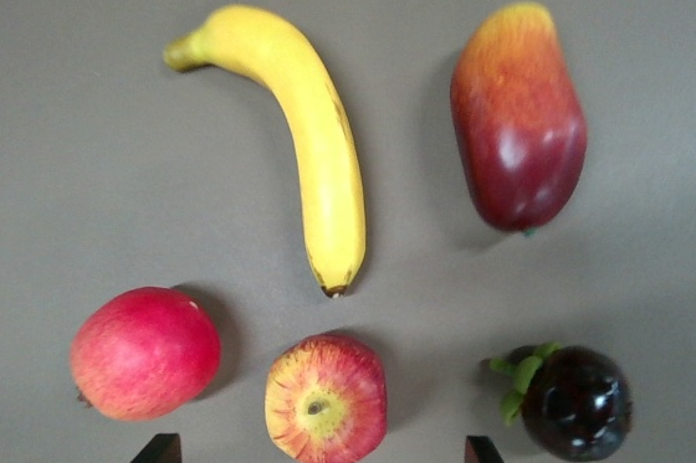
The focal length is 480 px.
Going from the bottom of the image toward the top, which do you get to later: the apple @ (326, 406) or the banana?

the banana

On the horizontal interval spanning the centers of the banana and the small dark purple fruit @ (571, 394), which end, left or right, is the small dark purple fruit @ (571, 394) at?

right

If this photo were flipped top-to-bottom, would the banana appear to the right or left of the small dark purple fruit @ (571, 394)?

left

